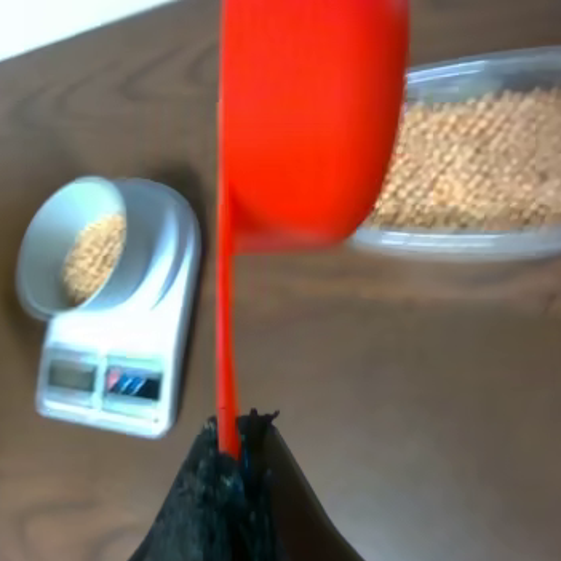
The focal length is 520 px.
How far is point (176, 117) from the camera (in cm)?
52.8
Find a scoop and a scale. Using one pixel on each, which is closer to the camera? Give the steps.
Scoop: at (312, 53), depth ≈ 9.2 cm
Scale: at (109, 376), depth ≈ 45.4 cm
Depths: 9.2 < 45.4
Closer to the camera: scoop
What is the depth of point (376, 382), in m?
0.356
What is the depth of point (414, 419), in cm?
33.7
